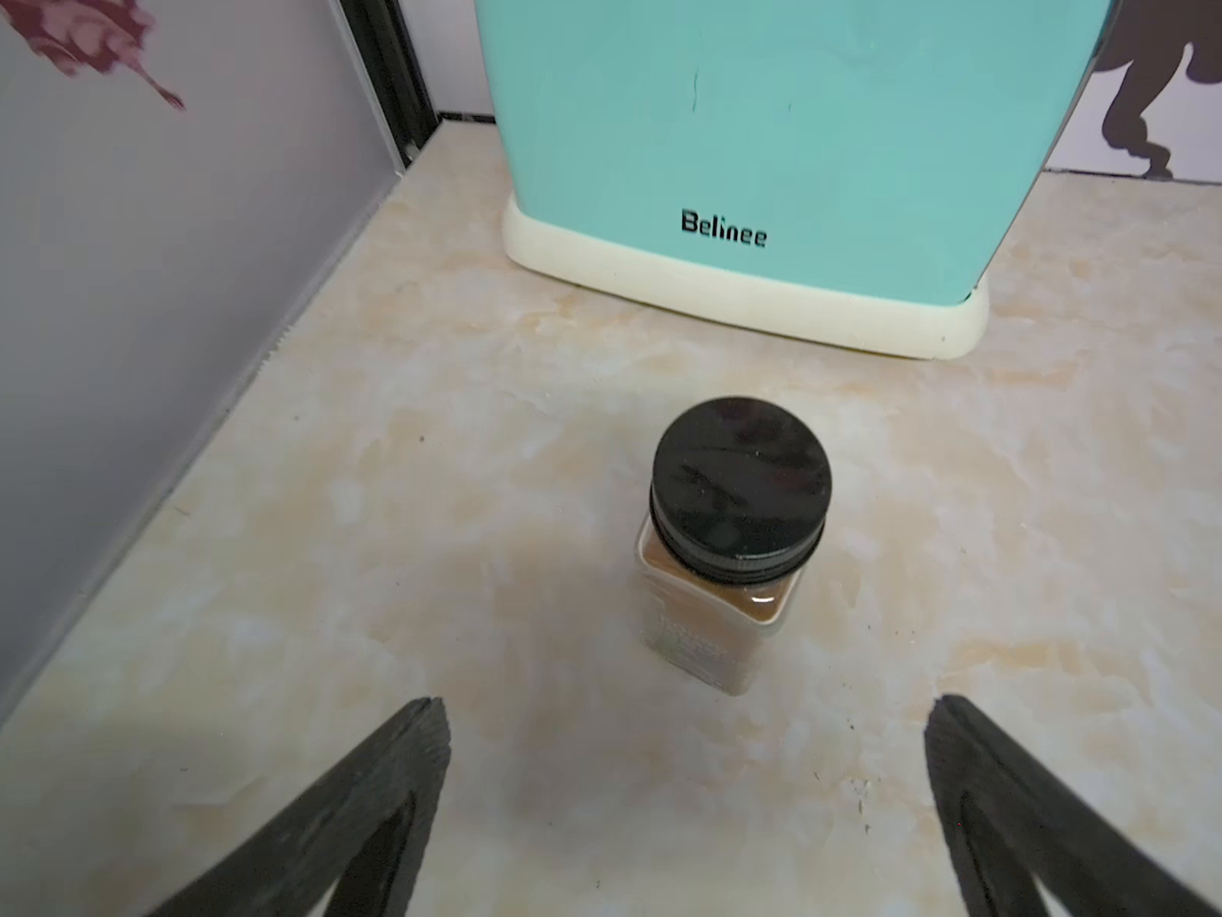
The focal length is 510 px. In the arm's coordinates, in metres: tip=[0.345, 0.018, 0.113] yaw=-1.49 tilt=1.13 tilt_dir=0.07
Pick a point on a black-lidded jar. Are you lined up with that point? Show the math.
Black-lidded jar: pixel (744, 479)
Spot straight below the gripper: (674, 790)
Error right in the picture ≈ 0.015 m
Error up in the picture ≈ 0.046 m
Picture right, in the arm's axes = (cos(yaw), sin(yaw)) = (cos(-1.49), sin(-1.49)) = (0.081, -0.997)
Picture up, in the arm's axes = (-sin(yaw), cos(yaw)) = (0.997, 0.081)
Move = error right × picture right + error up × picture up = 0.015 × (0.081, -0.997) + 0.046 × (0.997, 0.081) = (0.047, -0.011) m
Target = tip + move = (0.345, 0.018) + (0.047, -0.011) = (0.392, 0.007) m
Length of the move = √(0.047² + (-0.011)²) = 0.048 m
Lined up (within 0.02 m)? 0.048 ≥ 0.02, so no
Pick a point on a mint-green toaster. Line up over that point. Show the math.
Mint-green toaster: pixel (774, 163)
Spot straight below the gripper: (674, 790)
Error right in the picture ≈ 0.039 m
Error up in the picture ≈ 0.198 m
Picture right, in the arm's axes = (cos(yaw), sin(yaw)) = (cos(-1.49), sin(-1.49)) = (0.081, -0.997)
Picture up, in the arm's axes = (-sin(yaw), cos(yaw)) = (0.997, 0.081)
Move = error right × picture right + error up × picture up = 0.039 × (0.081, -0.997) + 0.198 × (0.997, 0.081) = (0.201, -0.023) m
Target = tip + move = (0.345, 0.018) + (0.201, -0.023) = (0.546, -0.005) m
Length of the move = √(0.201² + (-0.023)²) = 0.202 m
Lined up to begin with (within 0.02 m)? 0.202 ≥ 0.02, so no
